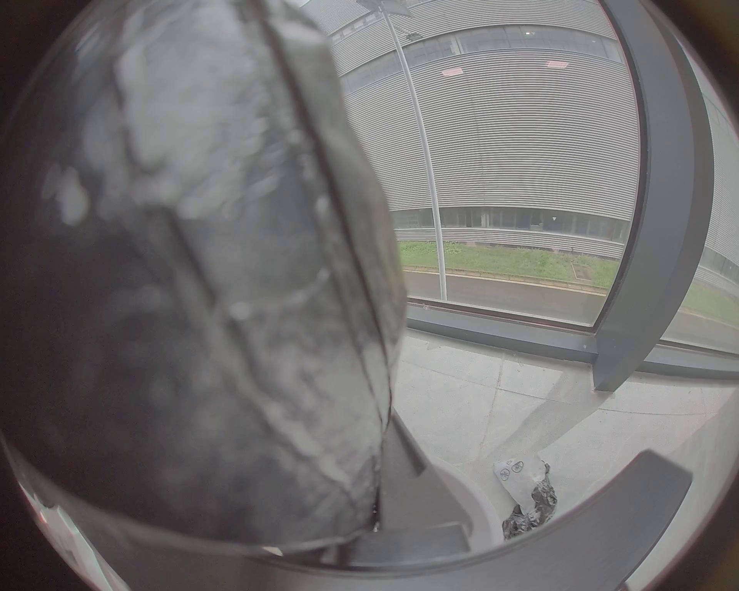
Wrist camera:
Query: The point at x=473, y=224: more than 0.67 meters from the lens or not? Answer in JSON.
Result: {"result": false}
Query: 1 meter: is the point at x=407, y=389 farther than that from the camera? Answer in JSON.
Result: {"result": false}
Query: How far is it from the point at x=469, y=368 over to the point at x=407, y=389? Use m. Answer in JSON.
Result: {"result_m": 0.174}
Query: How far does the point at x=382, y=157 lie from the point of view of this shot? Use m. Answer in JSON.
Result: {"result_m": 0.437}
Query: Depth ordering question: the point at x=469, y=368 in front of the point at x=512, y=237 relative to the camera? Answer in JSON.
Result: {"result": false}
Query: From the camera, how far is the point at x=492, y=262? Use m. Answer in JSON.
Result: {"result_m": 0.458}
